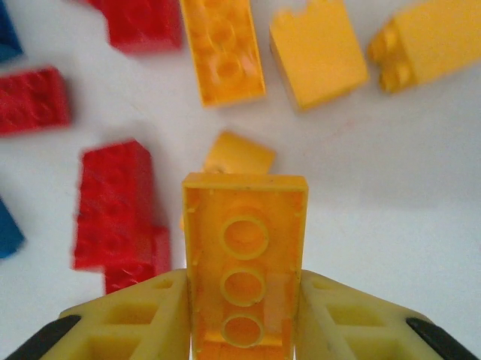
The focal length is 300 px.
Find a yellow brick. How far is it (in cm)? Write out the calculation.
Location: (219, 25)
Opposite edges: (192, 54), (256, 41)
Span in pixels = √((256 − 192)² + (54 − 41)²) = 65 px
True span ≈ 3.1 cm
Distance from the camera = focal length × true span ÷ span in pixels = 300 × 3.1 ÷ 65 = 14.3 cm
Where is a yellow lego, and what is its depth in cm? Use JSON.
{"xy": [430, 40], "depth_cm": 11.8}
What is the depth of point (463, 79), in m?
0.146
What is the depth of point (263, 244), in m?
0.079
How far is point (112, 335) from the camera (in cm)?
5.9
